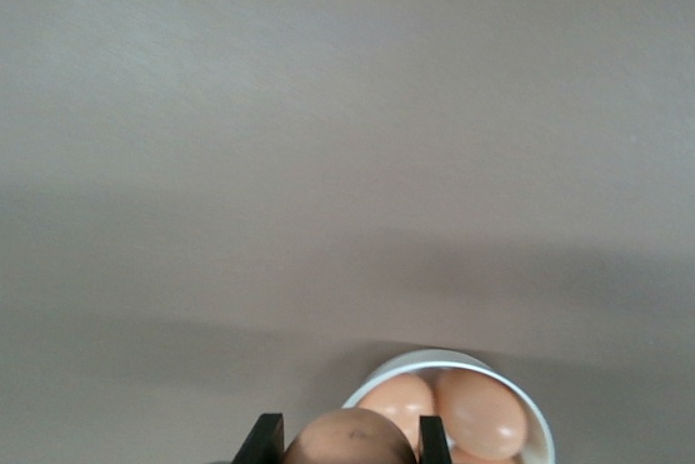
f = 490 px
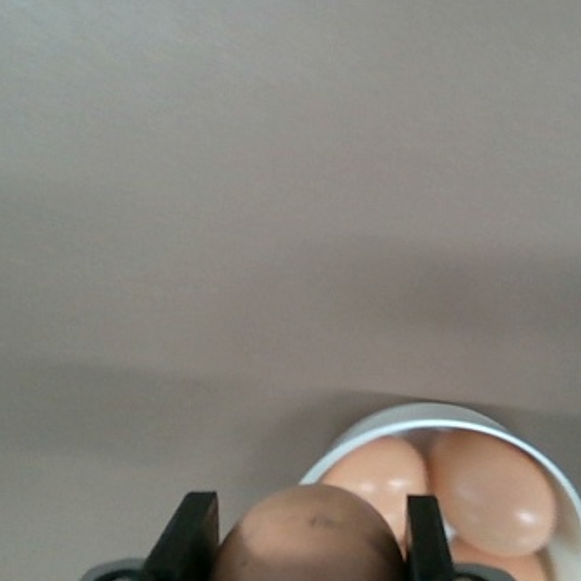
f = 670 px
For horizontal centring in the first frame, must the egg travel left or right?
Left
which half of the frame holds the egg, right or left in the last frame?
Right
